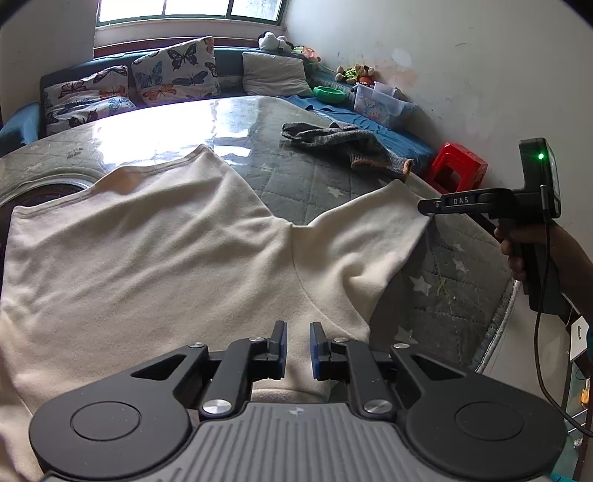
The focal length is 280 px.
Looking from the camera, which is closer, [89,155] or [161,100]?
[89,155]

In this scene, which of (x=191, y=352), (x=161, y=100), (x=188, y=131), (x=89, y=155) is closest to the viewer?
(x=191, y=352)

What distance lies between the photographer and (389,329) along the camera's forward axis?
20.8 centimetres

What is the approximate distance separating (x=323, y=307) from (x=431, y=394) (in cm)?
13.2

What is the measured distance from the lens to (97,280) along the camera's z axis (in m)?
0.17

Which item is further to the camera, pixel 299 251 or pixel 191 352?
pixel 299 251

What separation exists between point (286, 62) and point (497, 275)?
2371 mm

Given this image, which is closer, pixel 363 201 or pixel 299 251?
pixel 299 251

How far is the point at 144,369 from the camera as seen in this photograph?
0.07 metres

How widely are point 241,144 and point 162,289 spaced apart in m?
0.29

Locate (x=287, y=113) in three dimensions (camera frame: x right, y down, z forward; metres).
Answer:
(-0.025, -0.329, 0.555)

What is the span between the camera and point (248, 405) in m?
0.06

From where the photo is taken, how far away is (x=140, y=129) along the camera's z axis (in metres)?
0.38

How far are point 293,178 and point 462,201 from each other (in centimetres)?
20.6

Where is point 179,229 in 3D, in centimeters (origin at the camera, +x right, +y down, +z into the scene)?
(-10.2, -2.7, 22.1)

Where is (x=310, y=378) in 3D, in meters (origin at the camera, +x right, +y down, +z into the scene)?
(0.007, 0.069, 0.151)

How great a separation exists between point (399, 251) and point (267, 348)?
7.71 inches

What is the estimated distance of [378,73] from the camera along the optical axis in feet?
6.21

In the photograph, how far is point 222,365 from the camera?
0.265ft

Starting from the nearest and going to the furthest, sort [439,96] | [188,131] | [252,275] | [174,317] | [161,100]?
[174,317] < [252,275] < [188,131] < [161,100] < [439,96]

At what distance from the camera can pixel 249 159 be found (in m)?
0.35

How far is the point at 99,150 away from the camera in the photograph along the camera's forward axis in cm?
31.7

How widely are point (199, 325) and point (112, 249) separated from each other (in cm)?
10.8
